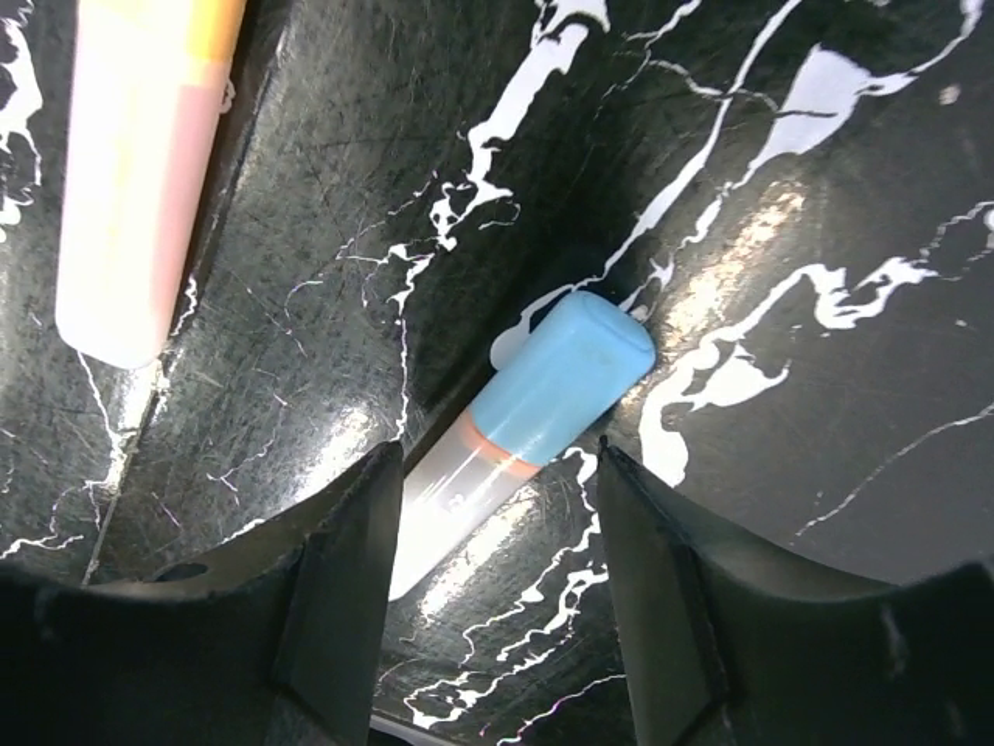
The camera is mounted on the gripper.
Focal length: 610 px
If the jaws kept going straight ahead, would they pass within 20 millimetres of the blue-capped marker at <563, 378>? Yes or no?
no
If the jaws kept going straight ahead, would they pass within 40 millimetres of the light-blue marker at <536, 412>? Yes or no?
yes
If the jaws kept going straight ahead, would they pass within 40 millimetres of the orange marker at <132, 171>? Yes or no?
no
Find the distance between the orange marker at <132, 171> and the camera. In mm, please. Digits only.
111
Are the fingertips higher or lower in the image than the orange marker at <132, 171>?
lower
